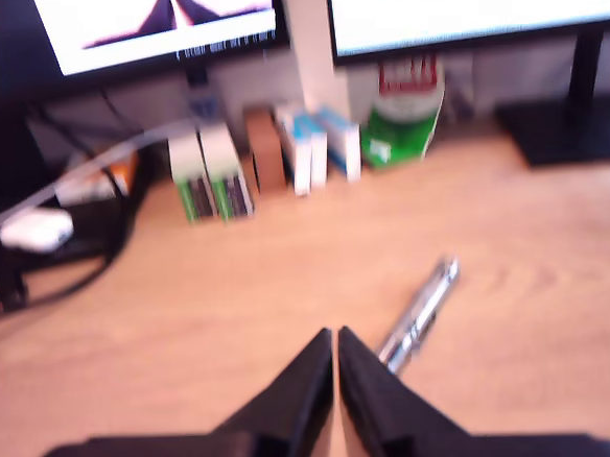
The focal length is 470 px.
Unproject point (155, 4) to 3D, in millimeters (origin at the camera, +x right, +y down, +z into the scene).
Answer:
(-136, -205, 446)

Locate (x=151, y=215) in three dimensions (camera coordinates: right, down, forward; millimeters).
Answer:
(-159, -13, 501)

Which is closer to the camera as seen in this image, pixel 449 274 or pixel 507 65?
pixel 449 274

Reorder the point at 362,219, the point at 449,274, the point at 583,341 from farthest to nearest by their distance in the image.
the point at 362,219 → the point at 449,274 → the point at 583,341

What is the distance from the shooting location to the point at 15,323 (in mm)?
374

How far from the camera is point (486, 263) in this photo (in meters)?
0.344

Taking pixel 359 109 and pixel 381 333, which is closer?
pixel 381 333

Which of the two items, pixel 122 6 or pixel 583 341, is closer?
pixel 583 341

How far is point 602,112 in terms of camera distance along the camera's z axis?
52.5 centimetres

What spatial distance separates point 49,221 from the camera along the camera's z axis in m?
0.449

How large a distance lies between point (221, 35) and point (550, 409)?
1.402ft

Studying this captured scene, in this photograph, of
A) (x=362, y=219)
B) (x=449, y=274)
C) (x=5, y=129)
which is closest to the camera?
(x=449, y=274)

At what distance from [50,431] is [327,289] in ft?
0.632

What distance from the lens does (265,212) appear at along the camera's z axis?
469 mm

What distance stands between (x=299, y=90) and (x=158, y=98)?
0.555 feet

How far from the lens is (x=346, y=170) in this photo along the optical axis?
0.508 m

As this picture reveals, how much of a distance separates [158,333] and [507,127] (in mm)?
433

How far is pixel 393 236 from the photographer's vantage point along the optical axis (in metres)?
0.396

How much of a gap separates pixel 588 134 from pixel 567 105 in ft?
0.284

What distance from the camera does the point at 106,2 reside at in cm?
43.0

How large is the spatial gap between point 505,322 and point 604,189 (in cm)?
20.0

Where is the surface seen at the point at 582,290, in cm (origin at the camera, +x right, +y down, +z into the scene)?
(18.2, 4.1, 30.3)

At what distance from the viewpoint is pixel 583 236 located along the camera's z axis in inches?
13.87
